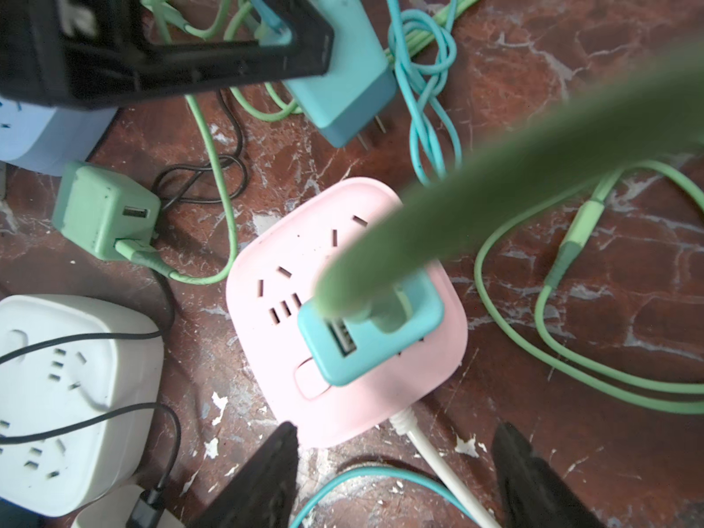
Operator: Reading the picture upward from its lower edge, which comes last, the teal plug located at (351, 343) or the teal charger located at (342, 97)?
Robot: the teal charger
Operator: Suppose a depth sensor read the teal charger as exactly as far away as the teal plug, and the reading for the teal plug was accurate. Was the reading for the teal charger too high or too low?
Robot: too low
Operator: Discarding the one that sits higher in the picture, which of the teal plug or the teal charger is kept?
Robot: the teal plug
